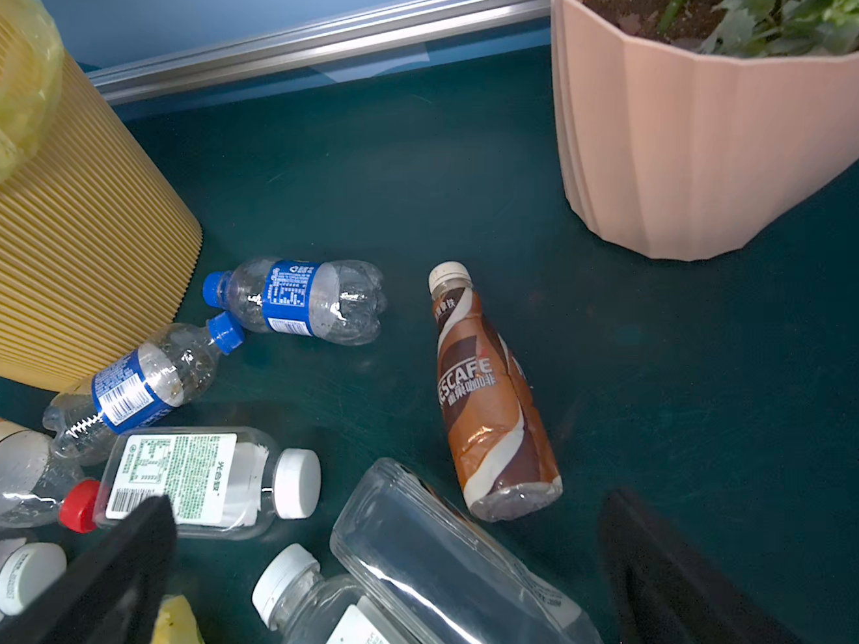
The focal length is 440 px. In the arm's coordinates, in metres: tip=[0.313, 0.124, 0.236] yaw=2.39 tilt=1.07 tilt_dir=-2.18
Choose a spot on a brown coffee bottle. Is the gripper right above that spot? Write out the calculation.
Brown coffee bottle: at (487, 393)
Where the gripper would land: (449, 552)
Offset right in the picture ~ 0.032 m
Offset up in the picture ~ 0.075 m
Picture right, in the arm's axes = (cos(yaw), sin(yaw)) = (cos(2.39), sin(2.39)) = (-0.731, 0.683)
Picture up, in the arm's axes = (-sin(yaw), cos(yaw)) = (-0.683, -0.731)
Move = offset right * picture right + offset up * picture up = 0.032 * (-0.731, 0.683) + 0.075 * (-0.683, -0.731) = (-0.075, -0.033) m
New position = tip + move = (0.313, 0.124) + (-0.075, -0.033) = (0.238, 0.091) m
Distance to move = sqrt((-0.075)**2 + (-0.033)**2) = 0.082 m
Lined up (within 0.02 m)? 0.082 >= 0.02, so no
